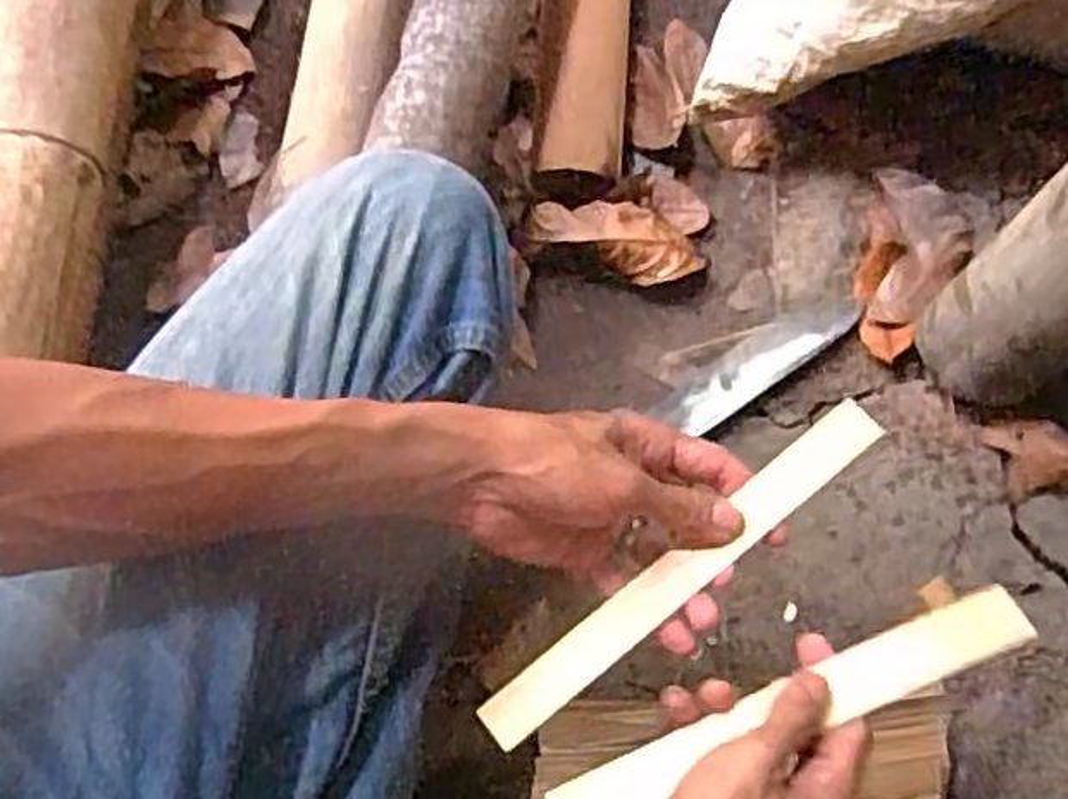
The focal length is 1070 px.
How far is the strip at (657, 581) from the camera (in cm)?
49.9
